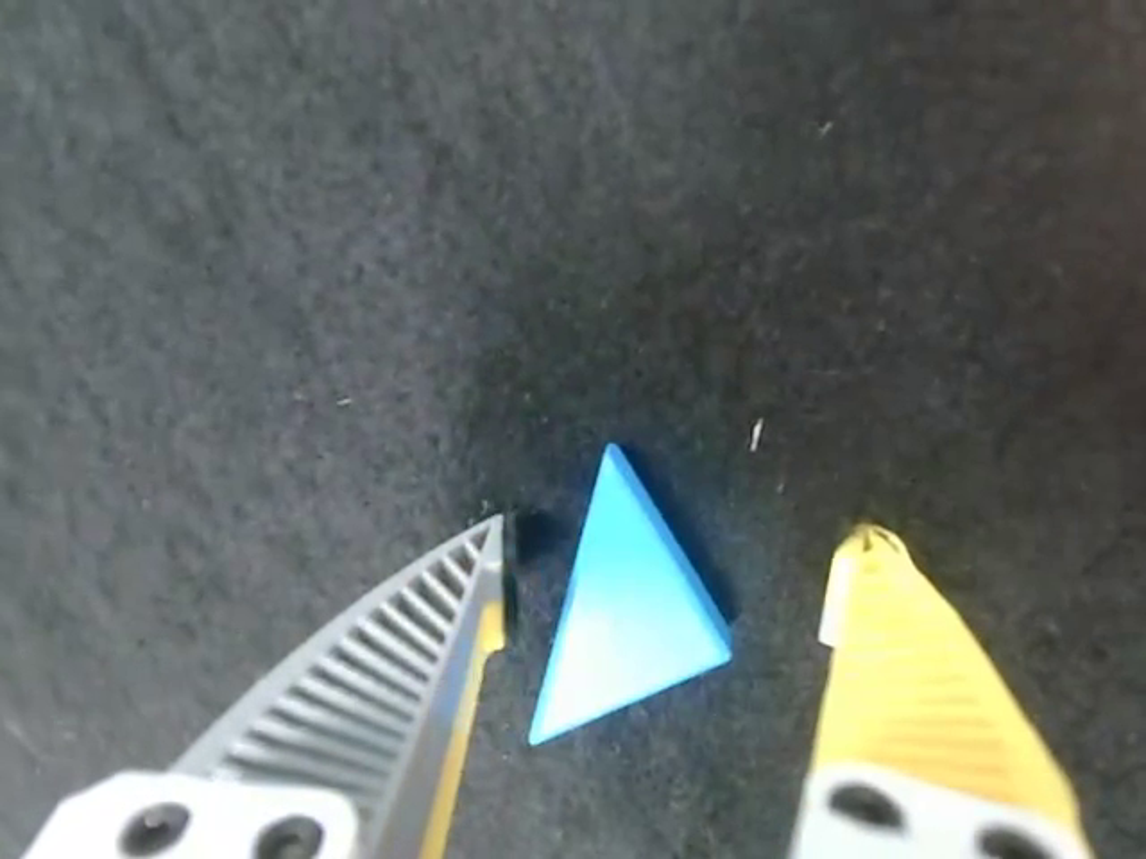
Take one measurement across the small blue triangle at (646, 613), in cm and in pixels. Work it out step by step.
Actual size ≈ 2.4 cm
Edge pixels: (567, 593), (729, 635)
Apparent size = √((729 − 567)² + (635 − 593)²) = 167 px
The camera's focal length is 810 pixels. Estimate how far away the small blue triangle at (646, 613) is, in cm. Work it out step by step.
Depth = focal length × actual size / apparent size = 810 × 2.4 / 167 = 11.6 cm
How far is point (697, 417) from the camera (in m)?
0.107
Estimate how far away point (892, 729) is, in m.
0.084
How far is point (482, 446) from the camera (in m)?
0.112
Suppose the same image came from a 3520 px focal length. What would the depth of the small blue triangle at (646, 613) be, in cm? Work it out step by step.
Depth = focal length × actual size / apparent size = 3520 × 2.4 / 167 = 50.6 cm
